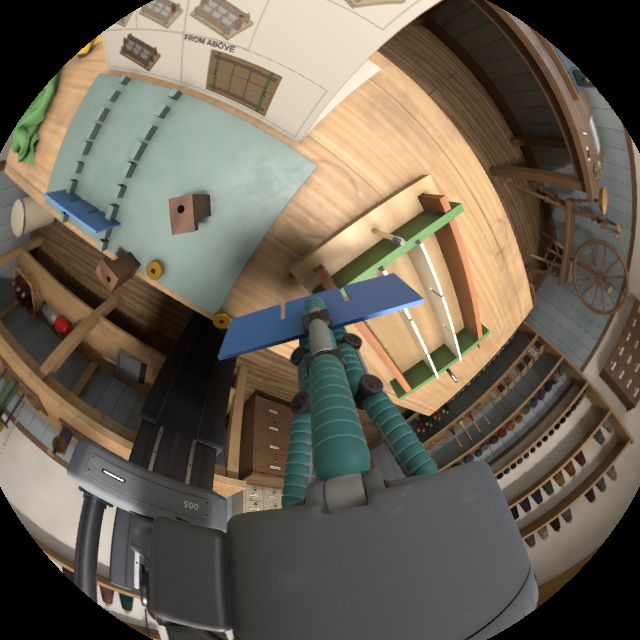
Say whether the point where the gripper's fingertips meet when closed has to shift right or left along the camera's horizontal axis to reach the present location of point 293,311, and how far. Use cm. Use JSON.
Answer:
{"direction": "left", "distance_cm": 2.3}

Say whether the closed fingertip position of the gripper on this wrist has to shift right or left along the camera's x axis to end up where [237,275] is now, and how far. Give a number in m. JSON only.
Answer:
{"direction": "left", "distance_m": 0.117}

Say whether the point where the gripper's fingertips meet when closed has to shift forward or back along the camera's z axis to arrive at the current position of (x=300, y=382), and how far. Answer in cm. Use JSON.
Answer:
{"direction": "back", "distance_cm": 4.2}

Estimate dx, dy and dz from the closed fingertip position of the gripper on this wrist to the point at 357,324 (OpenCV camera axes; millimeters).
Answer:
(51, 4, 111)

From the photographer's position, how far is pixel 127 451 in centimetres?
52.2

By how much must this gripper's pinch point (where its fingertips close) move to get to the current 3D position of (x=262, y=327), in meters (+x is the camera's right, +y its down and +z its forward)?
(-0.048, 0.004, 0.006)

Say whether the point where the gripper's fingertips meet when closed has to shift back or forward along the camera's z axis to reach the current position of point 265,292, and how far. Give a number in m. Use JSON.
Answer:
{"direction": "forward", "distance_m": 0.145}

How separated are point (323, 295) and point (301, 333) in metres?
0.056

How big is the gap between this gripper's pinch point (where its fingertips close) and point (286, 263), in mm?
159

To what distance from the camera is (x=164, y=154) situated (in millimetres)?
178

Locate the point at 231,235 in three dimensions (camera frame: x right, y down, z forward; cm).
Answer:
(-11.9, -11.4, 26.1)

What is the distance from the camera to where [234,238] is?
264mm

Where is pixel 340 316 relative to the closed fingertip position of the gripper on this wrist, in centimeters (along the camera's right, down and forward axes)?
(1.6, -0.5, -1.0)

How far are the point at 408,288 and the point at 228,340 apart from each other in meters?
0.163

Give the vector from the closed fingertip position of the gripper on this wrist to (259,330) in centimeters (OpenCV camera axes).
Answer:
(-5.0, 0.7, 0.3)

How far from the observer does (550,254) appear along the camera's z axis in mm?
1372

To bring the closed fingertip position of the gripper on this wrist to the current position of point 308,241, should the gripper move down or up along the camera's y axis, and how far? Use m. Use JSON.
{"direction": "up", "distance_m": 0.112}

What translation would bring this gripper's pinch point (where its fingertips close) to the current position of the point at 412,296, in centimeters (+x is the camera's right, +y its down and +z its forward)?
(7.5, -2.1, -1.2)

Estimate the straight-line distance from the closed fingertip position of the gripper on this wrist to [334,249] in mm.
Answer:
143

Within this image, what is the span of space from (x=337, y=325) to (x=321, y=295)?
0.053m
